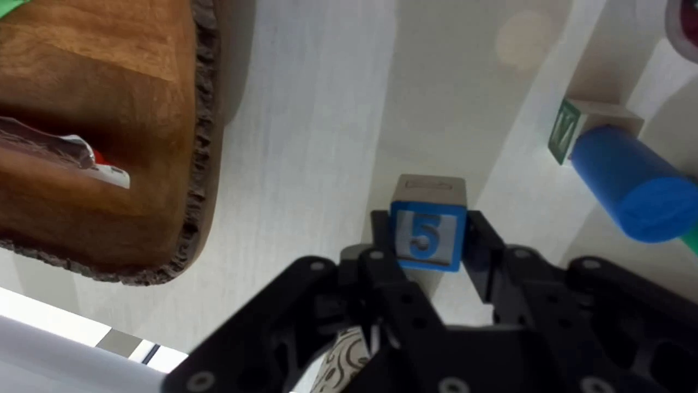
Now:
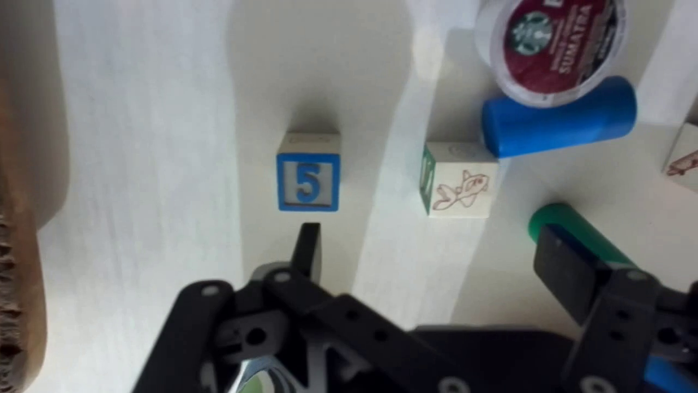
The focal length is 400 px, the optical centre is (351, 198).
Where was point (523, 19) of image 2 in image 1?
out of view
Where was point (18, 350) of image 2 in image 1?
[196, 230]
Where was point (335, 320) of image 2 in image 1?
on the gripper
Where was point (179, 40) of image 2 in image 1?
out of view
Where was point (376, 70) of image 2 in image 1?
[535, 23]
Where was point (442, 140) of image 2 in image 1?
[584, 97]
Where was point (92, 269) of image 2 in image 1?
[242, 180]
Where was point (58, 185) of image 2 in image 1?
[232, 102]
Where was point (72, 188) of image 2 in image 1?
[242, 106]
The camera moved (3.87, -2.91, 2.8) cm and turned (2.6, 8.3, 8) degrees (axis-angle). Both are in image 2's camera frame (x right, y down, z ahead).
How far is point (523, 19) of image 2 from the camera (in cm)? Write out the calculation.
In image 1: out of view, so can't triangulate
Depth ≈ 14.3 cm
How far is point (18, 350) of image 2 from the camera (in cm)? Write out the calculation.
In image 1: (196, 230)
Lens distortion: small
Corrected for the turn = (196, 230) rotated by (-2.6, -8.3, -8) degrees = (132, 278)
Parallax in x = 132 - 18 = 114 px
Pixels from centre = 132 - 351 = -219 px
Depth = (focal length * move right - pixels from centre * move ahead) / parallax = (400 * 3.87 - (-219) * 2.8) / 114 = (1548 - (-613.2)) / 114 = 2161.2 / 114 = 19.0 cm
